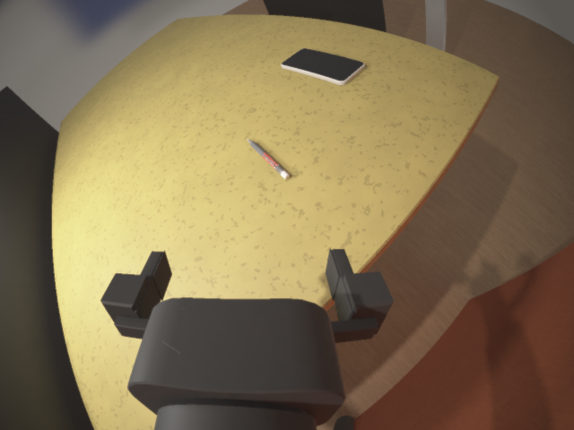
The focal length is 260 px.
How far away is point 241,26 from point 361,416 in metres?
1.460

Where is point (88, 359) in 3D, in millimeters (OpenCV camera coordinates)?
(-289, 220, 257)

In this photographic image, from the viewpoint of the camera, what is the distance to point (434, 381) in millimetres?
568

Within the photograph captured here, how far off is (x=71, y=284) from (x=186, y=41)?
2.686ft

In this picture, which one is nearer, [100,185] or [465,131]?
[465,131]

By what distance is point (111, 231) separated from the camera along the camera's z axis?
1.171ft

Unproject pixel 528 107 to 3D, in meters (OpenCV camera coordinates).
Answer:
(1.839, -0.779, 1.209)

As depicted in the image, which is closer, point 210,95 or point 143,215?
point 143,215

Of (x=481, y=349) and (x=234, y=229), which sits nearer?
(x=234, y=229)

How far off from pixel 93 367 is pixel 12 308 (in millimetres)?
219

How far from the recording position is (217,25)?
68.4 centimetres

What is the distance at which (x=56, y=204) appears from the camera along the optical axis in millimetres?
484

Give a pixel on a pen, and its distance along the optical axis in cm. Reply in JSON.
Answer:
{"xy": [269, 159], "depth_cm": 31.4}

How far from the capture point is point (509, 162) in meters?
1.118

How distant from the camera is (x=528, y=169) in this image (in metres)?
1.057

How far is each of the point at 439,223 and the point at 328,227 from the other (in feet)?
3.673

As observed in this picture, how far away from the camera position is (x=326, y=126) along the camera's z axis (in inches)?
12.77

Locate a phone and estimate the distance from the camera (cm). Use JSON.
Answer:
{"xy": [324, 65], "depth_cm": 37.9}

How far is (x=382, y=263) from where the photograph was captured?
1125mm
